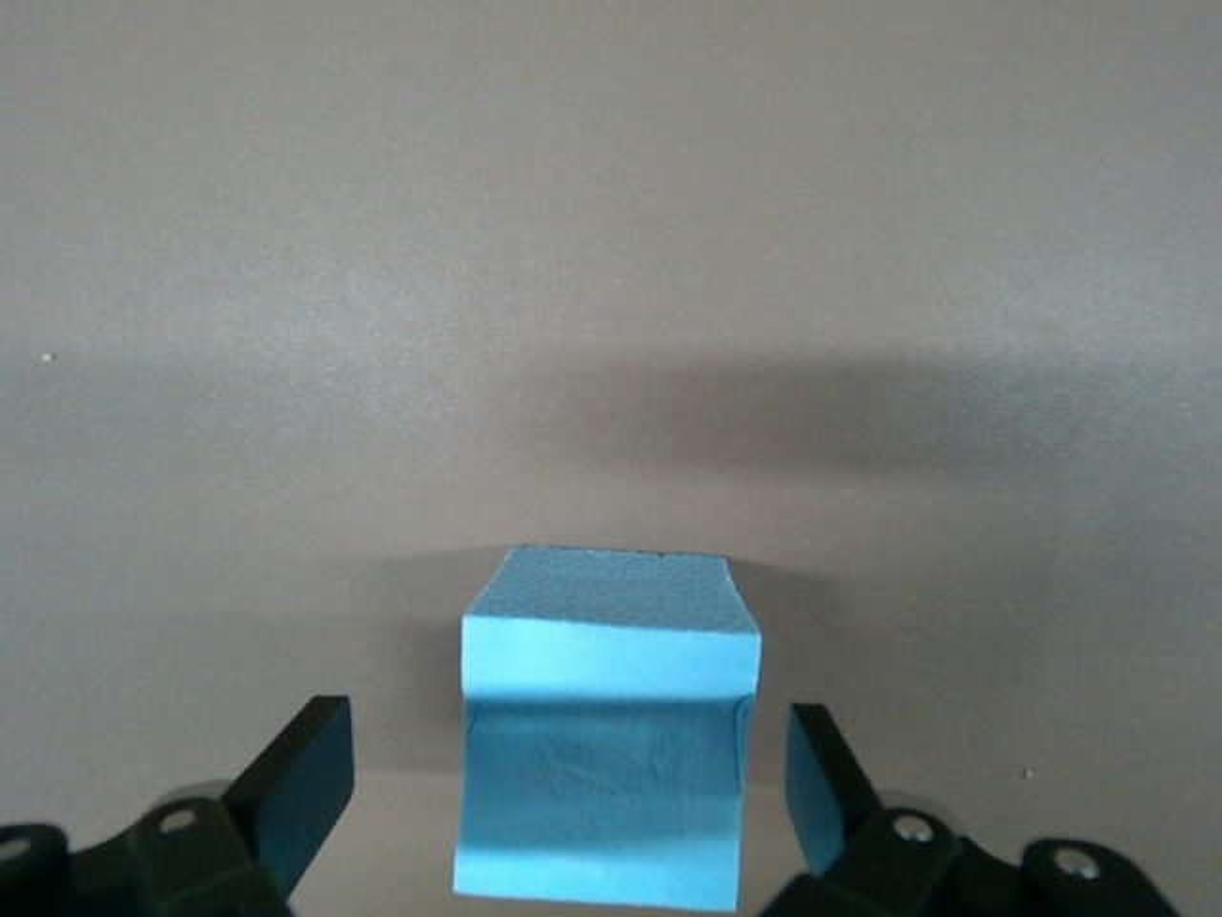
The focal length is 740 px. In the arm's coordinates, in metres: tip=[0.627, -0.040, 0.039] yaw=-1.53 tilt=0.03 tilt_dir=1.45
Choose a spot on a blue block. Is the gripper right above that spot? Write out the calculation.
Blue block: at (608, 660)
Spot straight below the gripper: (570, 746)
Error right in the image ≈ 0.010 m
Error up in the image ≈ 0.025 m
Image right, in the arm's axes = (cos(yaw), sin(yaw)) = (cos(-1.53), sin(-1.53)) = (0.041, -0.999)
Image up, in the arm's axes = (-sin(yaw), cos(yaw)) = (0.999, 0.041)
Move = error right · image right + error up · image up = 0.010 · (0.041, -0.999) + 0.025 · (0.999, 0.041) = (0.025, -0.009) m
New position = tip + move = (0.627, -0.040) + (0.025, -0.009) = (0.652, -0.049) m
Distance to move = √(0.025² + (-0.009)²) = 0.027 m
Lined up (within 0.02 m)? 0.027 ≥ 0.02, so no
